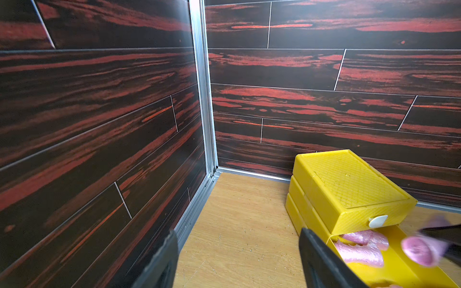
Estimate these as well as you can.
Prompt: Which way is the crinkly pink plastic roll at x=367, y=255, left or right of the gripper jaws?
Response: right

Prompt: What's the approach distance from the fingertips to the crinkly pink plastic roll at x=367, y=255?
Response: 152 millimetres

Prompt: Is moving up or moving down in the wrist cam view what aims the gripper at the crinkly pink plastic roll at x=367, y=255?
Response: down

